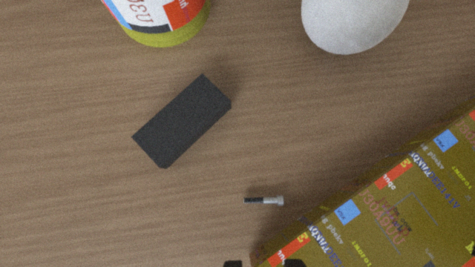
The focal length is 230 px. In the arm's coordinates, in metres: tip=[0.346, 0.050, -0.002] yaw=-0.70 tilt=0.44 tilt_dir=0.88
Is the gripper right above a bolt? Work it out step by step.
Bolt: pixel (266, 199)
Where the gripper would land: (253, 233)
Error right in the image ≈ 0.007 m
Error up in the image ≈ 0.019 m
Image right, in the arm's axes = (cos(yaw), sin(yaw)) = (cos(-0.70), sin(-0.70)) = (0.765, -0.644)
Image up, in the arm's axes = (-sin(yaw), cos(yaw)) = (0.644, 0.765)
Move = error right * image right + error up * image up = 0.007 * (0.765, -0.644) + 0.019 * (0.644, 0.765) = (0.018, 0.010) m
New position = tip + move = (0.346, 0.050) + (0.018, 0.010) = (0.364, 0.060) m
Distance to move = sqrt(0.018^2 + 0.010^2) = 0.021 m
Lined up (within 0.02 m)? 0.021 >= 0.02, so no
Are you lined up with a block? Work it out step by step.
Block: pixel (182, 122)
Where the gripper would land: (253, 233)
Error right in the image ≈ -0.039 m
Error up in the image ≈ 0.064 m
Image right, in the arm's axes = (cos(yaw), sin(yaw)) = (cos(-0.70), sin(-0.70)) = (0.765, -0.644)
Image up, in the arm's axes = (-sin(yaw), cos(yaw)) = (0.644, 0.765)
Move = error right * image right + error up * image up = -0.039 * (0.765, -0.644) + 0.064 * (0.644, 0.765) = (0.011, 0.074) m
New position = tip + move = (0.346, 0.050) + (0.011, 0.074) = (0.357, 0.124) m
Distance to move = sqrt(0.011^2 + 0.074^2) = 0.075 m
Lined up (within 0.02 m)? 0.075 >= 0.02, so no
